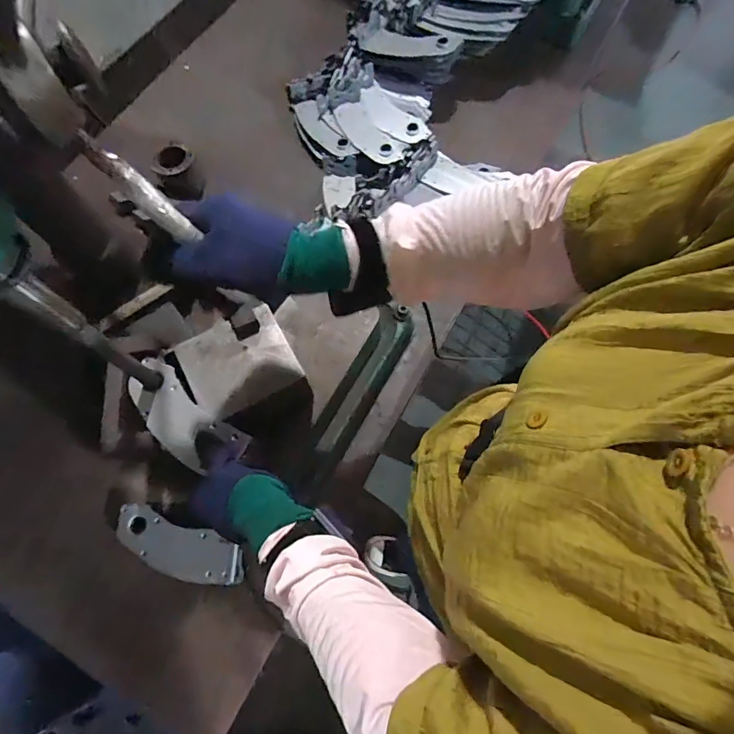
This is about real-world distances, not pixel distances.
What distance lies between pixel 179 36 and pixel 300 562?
156.9 cm

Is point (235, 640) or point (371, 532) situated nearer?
point (235, 640)

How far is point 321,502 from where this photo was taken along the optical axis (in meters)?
1.266

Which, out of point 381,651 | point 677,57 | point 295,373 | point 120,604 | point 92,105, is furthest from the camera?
point 677,57

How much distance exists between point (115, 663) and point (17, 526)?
228 mm

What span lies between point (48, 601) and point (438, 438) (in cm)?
56.1

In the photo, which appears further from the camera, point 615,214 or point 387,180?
point 387,180

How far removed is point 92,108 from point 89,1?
36.92 inches

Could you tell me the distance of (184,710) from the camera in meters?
0.545

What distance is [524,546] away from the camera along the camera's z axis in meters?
0.227

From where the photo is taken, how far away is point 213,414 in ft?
1.686

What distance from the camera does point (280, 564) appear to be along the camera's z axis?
15.08 inches

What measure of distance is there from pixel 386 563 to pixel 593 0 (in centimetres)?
144.3

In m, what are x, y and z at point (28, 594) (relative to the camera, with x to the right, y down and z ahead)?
(-0.447, 0.300, 0.580)

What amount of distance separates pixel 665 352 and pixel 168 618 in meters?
0.644

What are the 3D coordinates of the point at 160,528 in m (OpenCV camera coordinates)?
(-0.271, 0.212, 0.577)

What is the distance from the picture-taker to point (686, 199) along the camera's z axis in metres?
0.257

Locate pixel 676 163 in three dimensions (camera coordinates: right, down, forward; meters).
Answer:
(0.188, -0.124, 0.266)

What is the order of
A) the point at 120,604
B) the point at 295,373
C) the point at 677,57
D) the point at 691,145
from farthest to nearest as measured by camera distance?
1. the point at 677,57
2. the point at 120,604
3. the point at 295,373
4. the point at 691,145

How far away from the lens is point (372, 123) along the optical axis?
81.6cm

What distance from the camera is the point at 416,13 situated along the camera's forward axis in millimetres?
830

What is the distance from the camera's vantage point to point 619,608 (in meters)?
0.187

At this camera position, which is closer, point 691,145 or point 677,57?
point 691,145
